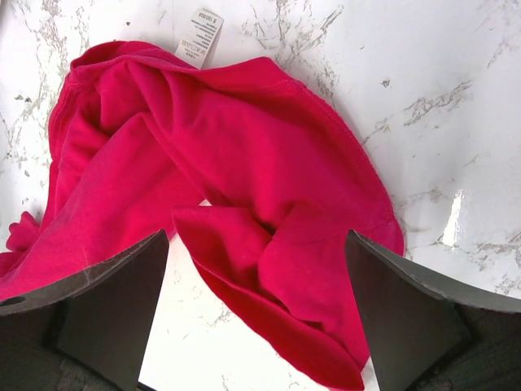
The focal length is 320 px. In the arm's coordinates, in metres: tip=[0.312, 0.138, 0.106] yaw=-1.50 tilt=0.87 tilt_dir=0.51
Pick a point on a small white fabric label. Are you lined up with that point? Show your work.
Small white fabric label: pixel (194, 46)
Spot straight below the gripper: (291, 222)
Gap right in the picture ≈ -0.102 m
Gap up in the picture ≈ 0.131 m
Picture right, in the arm's axes = (cos(yaw), sin(yaw)) = (cos(-1.50), sin(-1.50)) = (0.071, -0.997)
Picture up, in the arm's axes = (-sin(yaw), cos(yaw)) = (0.997, 0.071)
Move = gap right × picture right + gap up × picture up = -0.102 × (0.071, -0.997) + 0.131 × (0.997, 0.071) = (0.123, 0.111) m
Goal = tip + move = (0.312, 0.138) + (0.123, 0.111) = (0.435, 0.249) m
Distance to move = √(0.123² + 0.111²) = 0.166 m
Lined up (within 0.02 m)? 0.166 ≥ 0.02, so no
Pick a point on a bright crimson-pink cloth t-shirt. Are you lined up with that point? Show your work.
Bright crimson-pink cloth t-shirt: pixel (155, 134)
Spot straight below the gripper: (291, 222)
Gap right in the picture ≈ -0.109 m
Gap up in the picture ≈ 0.057 m
Picture right, in the arm's axes = (cos(yaw), sin(yaw)) = (cos(-1.50), sin(-1.50)) = (0.071, -0.997)
Picture up, in the arm's axes = (-sin(yaw), cos(yaw)) = (0.997, 0.071)
Move = gap right × picture right + gap up × picture up = -0.109 × (0.071, -0.997) + 0.057 × (0.997, 0.071) = (0.049, 0.113) m
Goal = tip + move = (0.312, 0.138) + (0.049, 0.113) = (0.361, 0.251) m
Distance to move = √(0.049² + 0.113²) = 0.123 m
Lined up (within 0.02 m)? 0.123 ≥ 0.02, so no
